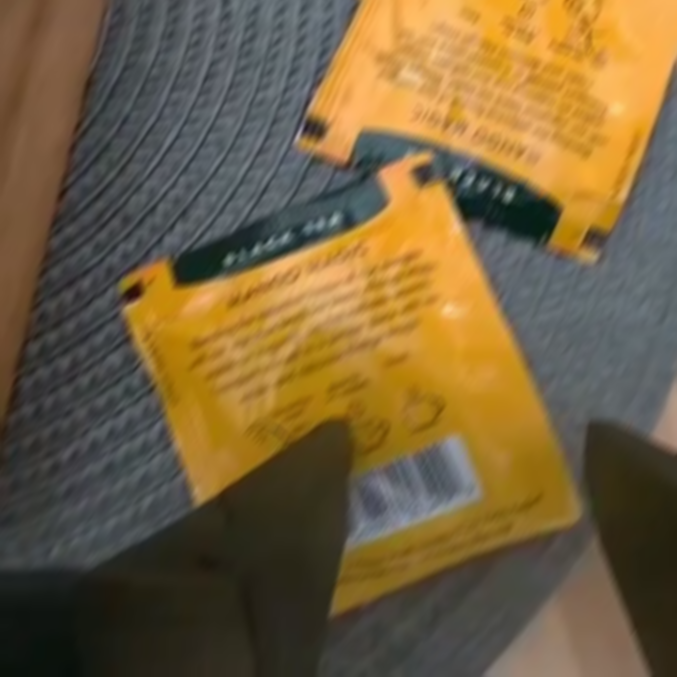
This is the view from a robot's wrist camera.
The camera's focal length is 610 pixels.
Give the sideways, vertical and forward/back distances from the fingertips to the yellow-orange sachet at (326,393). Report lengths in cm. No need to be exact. left: 3 cm, up: 1 cm, forward: 0 cm
